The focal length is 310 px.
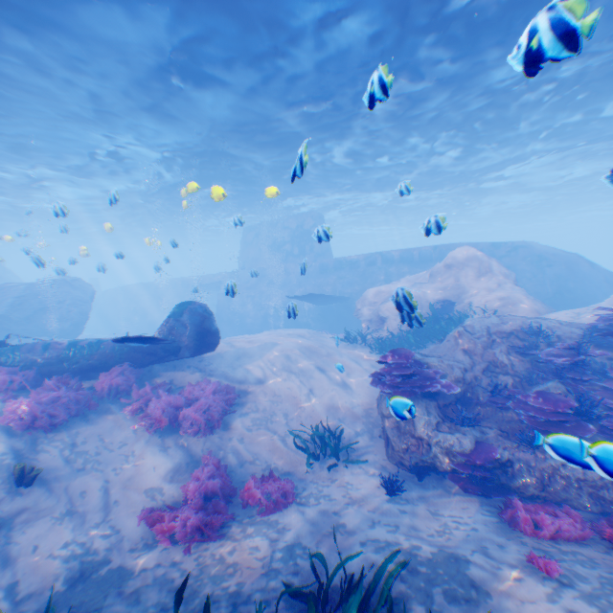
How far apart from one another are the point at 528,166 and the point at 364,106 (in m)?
18.1

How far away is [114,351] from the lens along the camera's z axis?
948cm

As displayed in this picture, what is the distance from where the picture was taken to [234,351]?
472 inches

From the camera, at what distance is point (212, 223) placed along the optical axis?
129 ft

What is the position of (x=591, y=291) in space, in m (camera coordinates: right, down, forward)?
(17.16, -0.89, 18.45)

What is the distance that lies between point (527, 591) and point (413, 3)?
13.5 meters

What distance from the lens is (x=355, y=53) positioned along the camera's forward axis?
35.8 feet

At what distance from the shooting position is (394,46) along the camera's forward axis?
421 inches

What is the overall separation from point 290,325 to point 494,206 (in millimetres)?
32658

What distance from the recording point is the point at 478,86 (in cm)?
1338

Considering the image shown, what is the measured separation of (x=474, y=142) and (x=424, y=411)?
746 inches

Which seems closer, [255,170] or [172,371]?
[172,371]

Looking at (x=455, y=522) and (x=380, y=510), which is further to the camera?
(x=380, y=510)

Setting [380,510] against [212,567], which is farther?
[380,510]

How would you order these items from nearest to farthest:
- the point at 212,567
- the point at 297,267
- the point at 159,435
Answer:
the point at 212,567 → the point at 159,435 → the point at 297,267

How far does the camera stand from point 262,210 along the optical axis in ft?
111

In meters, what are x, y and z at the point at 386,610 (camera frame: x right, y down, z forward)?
(1.01, 3.84, 3.87)

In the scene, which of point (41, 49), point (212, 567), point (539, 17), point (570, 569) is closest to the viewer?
point (539, 17)

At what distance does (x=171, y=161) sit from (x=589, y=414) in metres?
22.3

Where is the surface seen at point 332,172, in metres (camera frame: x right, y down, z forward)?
(1.99, -10.10, 23.17)

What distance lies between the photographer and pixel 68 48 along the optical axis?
9891mm

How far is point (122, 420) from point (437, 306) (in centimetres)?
1332

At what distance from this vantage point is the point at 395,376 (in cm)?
786
